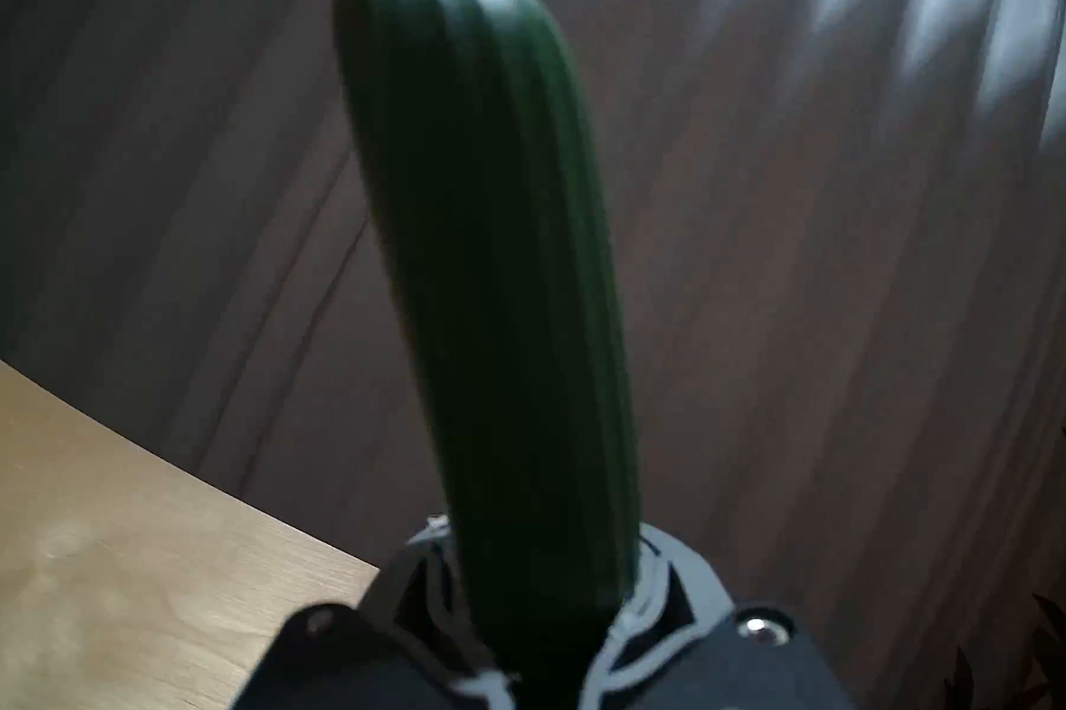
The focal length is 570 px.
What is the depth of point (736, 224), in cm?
116.4
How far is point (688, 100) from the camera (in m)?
1.164
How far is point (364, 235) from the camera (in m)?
1.089
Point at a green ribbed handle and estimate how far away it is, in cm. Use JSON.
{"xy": [465, 103], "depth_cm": 6.3}
